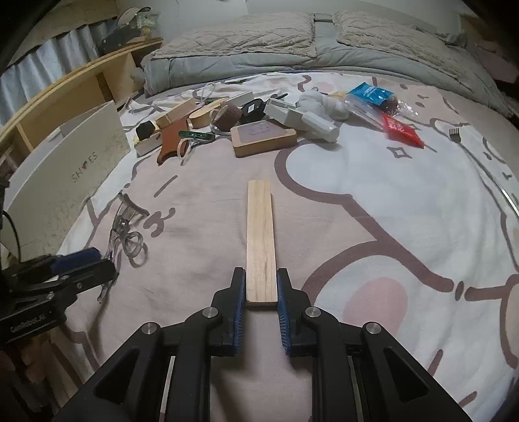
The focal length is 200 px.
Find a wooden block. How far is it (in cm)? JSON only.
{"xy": [262, 286], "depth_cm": 10.8}
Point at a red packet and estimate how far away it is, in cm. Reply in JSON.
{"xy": [402, 132], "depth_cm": 18.6}
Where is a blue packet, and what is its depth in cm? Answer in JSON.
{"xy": [372, 94], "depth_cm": 23.7}
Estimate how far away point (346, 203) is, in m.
0.148
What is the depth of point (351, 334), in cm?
6.8
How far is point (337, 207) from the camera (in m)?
0.146
